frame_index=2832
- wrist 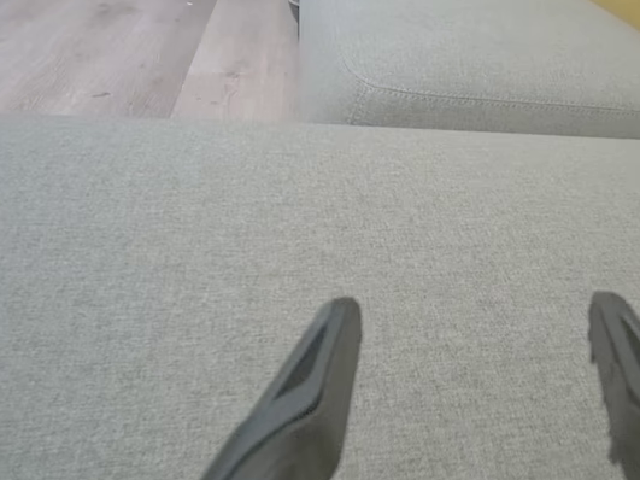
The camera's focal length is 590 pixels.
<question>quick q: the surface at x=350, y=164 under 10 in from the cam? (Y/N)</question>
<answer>N</answer>
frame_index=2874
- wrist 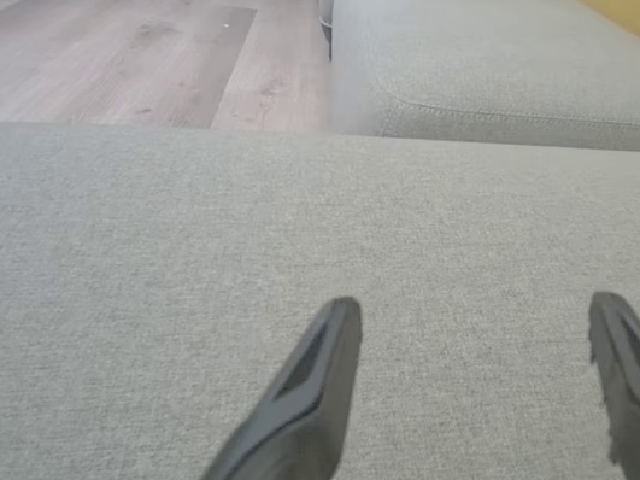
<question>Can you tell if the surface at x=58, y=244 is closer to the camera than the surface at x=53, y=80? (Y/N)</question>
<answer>Y</answer>
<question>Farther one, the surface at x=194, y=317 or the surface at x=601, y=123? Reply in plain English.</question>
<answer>The surface at x=601, y=123 is further away.</answer>
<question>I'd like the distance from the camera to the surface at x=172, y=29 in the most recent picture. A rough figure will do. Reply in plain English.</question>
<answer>Estimated at 83 in.</answer>
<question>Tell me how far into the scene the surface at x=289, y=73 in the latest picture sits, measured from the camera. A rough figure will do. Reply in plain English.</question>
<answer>71 in from the camera.</answer>
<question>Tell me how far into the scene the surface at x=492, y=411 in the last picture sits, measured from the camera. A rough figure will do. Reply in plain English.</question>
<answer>Approximately 9 in.</answer>
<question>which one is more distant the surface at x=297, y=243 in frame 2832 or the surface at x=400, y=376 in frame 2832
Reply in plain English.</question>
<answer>It would be the surface at x=297, y=243 in frame 2832.</answer>
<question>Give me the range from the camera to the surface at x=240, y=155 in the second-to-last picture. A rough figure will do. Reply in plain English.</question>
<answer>The surface at x=240, y=155 in the second-to-last picture sits about 15 in away.</answer>
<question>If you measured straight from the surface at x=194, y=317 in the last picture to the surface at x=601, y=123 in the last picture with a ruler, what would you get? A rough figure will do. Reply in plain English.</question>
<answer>Approximately 23 in.</answer>
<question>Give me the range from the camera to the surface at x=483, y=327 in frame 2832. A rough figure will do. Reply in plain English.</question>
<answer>Somewhere near 10 in.</answer>
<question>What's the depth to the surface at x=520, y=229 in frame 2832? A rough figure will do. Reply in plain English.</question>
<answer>Depth: 12 in.</answer>
